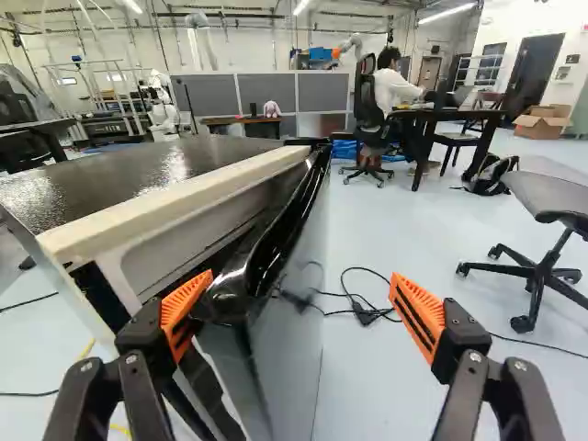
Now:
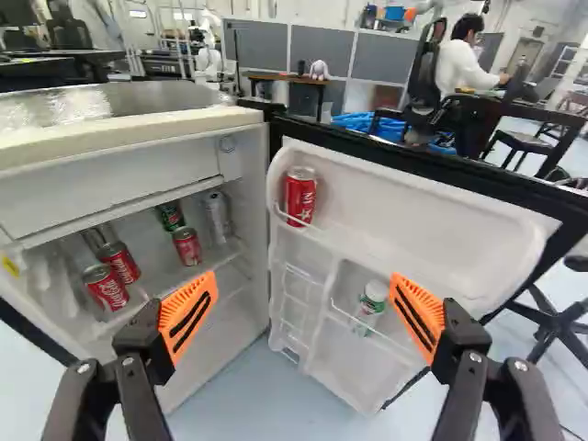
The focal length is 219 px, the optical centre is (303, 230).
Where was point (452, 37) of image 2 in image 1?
[379, 67]
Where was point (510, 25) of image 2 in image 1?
[412, 48]
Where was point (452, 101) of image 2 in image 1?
[394, 117]
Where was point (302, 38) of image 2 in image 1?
[248, 84]
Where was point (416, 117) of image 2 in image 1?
[367, 135]
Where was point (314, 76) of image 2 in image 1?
[268, 115]
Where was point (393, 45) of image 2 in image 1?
[329, 80]
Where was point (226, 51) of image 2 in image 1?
[178, 104]
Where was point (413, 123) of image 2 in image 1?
[365, 140]
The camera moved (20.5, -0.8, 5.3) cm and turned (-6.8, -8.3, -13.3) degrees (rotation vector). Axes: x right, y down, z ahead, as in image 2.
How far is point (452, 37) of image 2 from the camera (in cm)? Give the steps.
Same point in image 1: (379, 67)
Lens distortion: too large to triangulate
Estimated depth ~ 164.4 cm
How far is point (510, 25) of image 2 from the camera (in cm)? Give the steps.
Same point in image 1: (412, 48)
Lens distortion: too large to triangulate
Estimated depth ~ 520.9 cm
